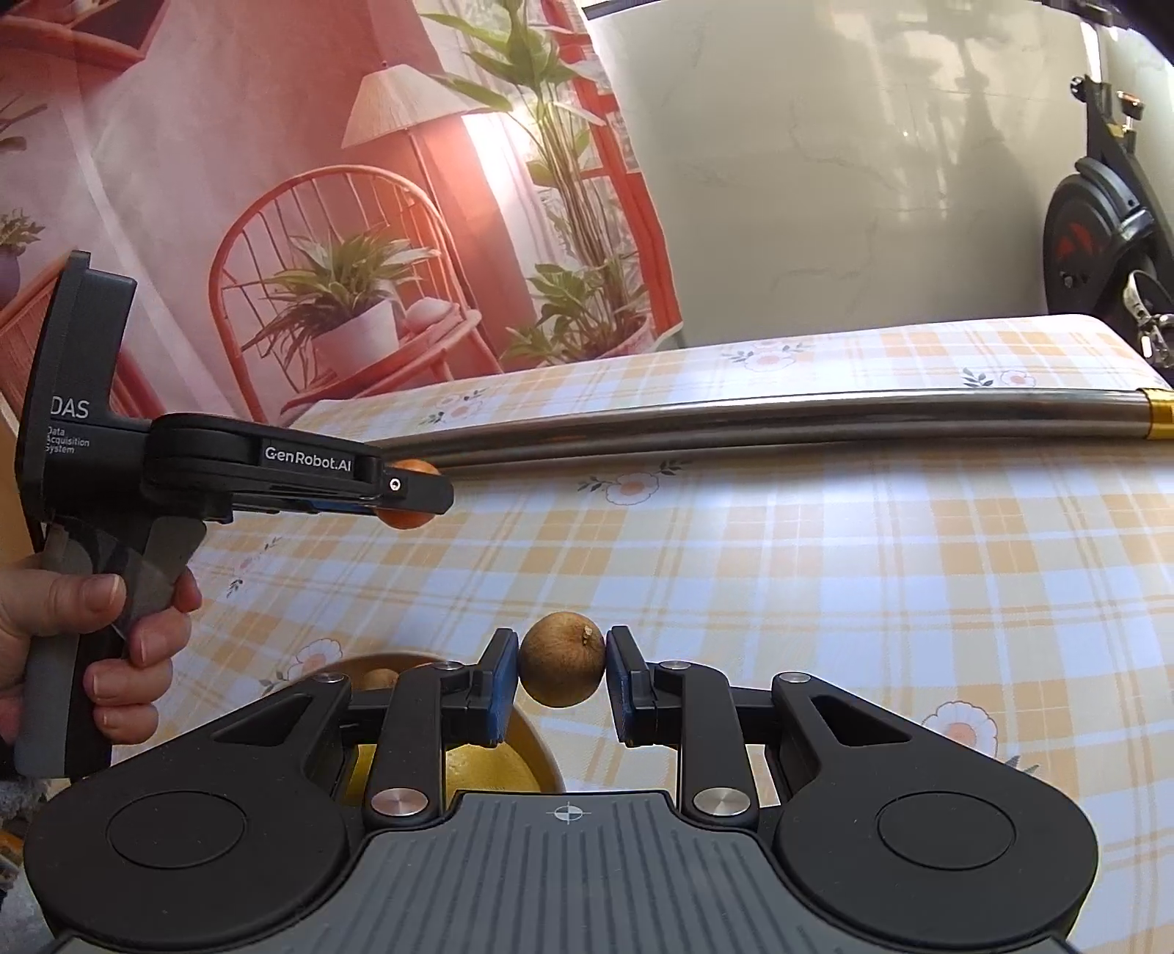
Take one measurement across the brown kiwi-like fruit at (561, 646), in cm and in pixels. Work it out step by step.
Physical size ≈ 2.3 cm
Opposite edges: (561, 611), (561, 707)
Size in pixels = 707 − 611 = 96 px
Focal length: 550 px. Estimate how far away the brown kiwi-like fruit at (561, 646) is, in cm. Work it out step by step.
Depth = focal length × physical size ÷ size in pixels = 550 × 2.3 ÷ 96 = 13.2 cm
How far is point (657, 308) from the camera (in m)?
1.152
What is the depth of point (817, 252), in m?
1.100
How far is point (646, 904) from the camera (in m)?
0.042
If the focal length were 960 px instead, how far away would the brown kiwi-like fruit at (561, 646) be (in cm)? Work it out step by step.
Depth = focal length × physical size ÷ size in pixels = 960 × 2.3 ÷ 96 = 23.0 cm
